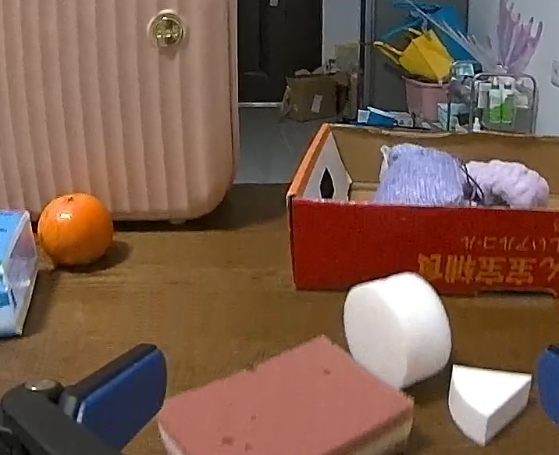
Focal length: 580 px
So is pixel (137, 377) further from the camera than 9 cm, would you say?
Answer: yep
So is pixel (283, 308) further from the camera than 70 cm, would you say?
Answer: nope
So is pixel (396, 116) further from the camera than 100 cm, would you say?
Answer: yep
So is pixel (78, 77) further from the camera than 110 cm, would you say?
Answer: nope
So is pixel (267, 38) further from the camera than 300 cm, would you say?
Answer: yep
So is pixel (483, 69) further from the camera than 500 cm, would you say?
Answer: nope
